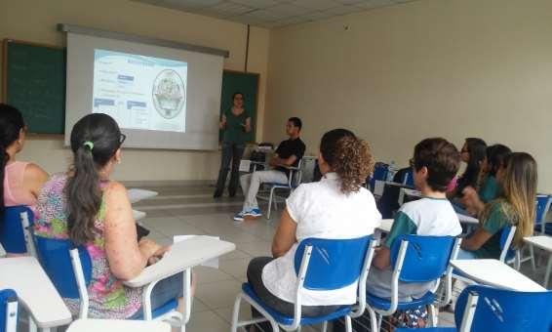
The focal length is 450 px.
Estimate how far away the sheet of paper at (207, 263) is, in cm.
185.4
